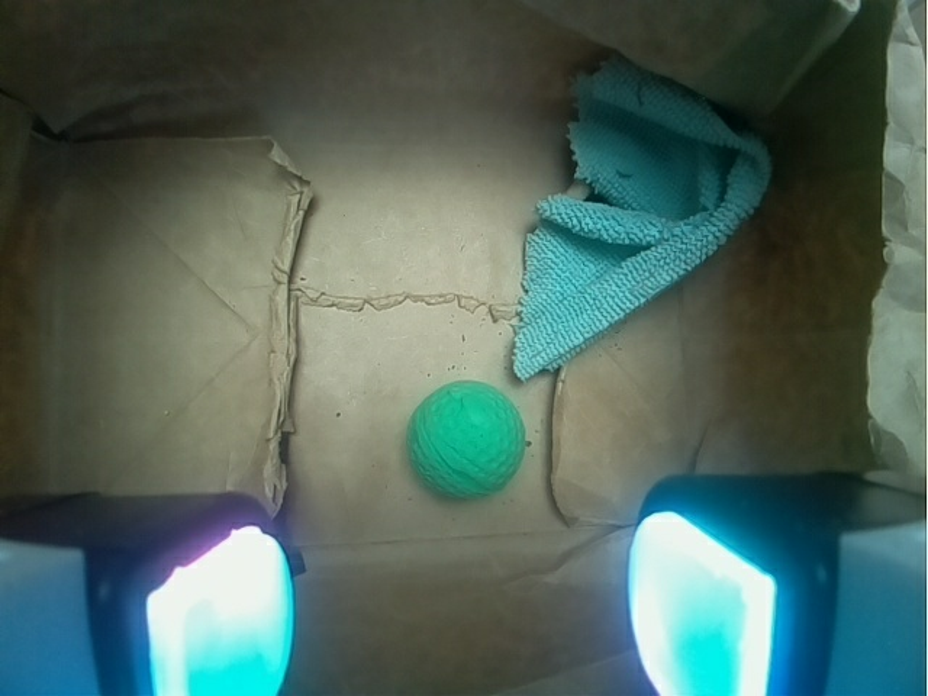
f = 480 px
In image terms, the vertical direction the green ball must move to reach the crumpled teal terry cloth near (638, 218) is up.
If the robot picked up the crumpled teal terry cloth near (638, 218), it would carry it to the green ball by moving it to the left in the frame.
